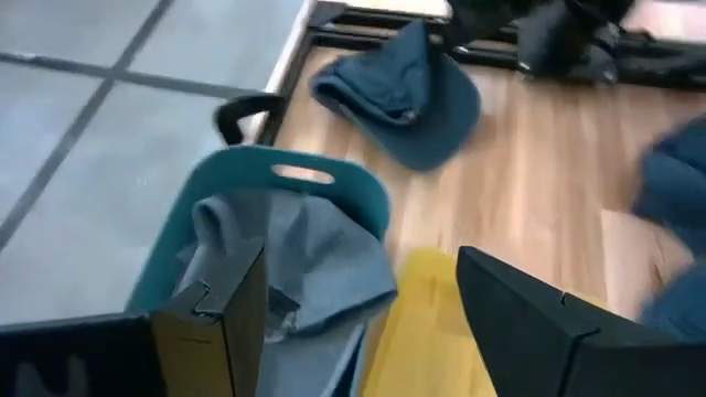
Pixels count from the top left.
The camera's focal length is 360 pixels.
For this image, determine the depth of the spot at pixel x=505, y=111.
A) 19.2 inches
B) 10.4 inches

A) 19.2 inches

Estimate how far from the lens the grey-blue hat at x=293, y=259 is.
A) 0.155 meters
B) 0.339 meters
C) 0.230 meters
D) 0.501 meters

B) 0.339 meters

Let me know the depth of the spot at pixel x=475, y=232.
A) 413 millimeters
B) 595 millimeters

A) 413 millimeters

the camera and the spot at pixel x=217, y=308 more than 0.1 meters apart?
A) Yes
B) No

B) No

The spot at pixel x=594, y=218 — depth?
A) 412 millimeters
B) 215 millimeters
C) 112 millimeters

A) 412 millimeters

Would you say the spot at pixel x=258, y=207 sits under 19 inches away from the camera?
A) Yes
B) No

A) Yes

